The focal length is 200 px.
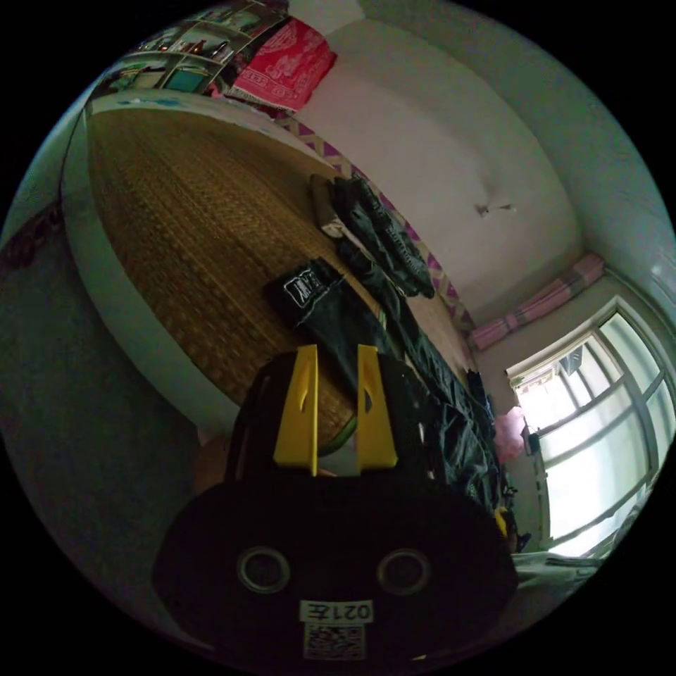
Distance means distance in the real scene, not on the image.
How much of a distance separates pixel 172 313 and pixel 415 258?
2.154ft

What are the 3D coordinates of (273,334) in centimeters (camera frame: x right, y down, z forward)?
(-7.4, -1.2, 21.1)

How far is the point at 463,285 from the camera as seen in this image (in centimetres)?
229.4

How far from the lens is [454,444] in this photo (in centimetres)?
42.6

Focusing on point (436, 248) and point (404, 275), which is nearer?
point (404, 275)

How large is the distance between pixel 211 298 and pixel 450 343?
4.418ft

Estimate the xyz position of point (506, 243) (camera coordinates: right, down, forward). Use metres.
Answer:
(2.075, -1.266, 1.777)

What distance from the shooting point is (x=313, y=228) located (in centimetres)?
42.8

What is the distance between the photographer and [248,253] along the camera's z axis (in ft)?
0.770

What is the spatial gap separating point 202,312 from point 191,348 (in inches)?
1.50

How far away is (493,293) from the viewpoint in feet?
7.263

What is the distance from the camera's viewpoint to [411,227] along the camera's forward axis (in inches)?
80.45

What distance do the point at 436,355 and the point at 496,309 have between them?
2536 millimetres

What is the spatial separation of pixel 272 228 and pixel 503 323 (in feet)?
9.329

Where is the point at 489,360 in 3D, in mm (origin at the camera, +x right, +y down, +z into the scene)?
(1888, 188, 2112)

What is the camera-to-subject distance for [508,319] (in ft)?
6.654

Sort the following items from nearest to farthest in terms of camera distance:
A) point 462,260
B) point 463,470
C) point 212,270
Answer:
point 212,270 < point 463,470 < point 462,260

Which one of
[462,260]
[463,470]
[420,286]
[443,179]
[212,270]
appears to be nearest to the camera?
[212,270]

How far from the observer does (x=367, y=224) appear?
18.28 inches

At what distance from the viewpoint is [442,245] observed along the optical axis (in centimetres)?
207.2

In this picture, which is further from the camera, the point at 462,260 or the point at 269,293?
the point at 462,260

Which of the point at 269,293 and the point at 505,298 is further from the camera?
the point at 505,298

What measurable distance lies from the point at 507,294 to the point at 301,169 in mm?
2896
